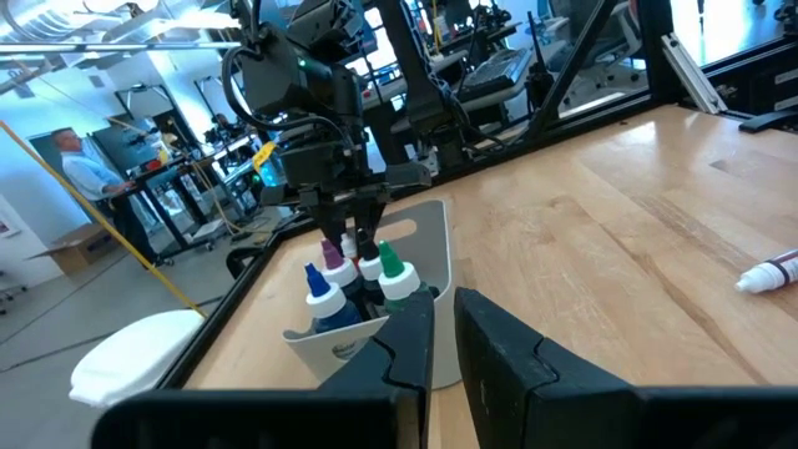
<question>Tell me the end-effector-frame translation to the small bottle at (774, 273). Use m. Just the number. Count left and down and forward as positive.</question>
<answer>(-0.237, 0.064, 0.145)</answer>
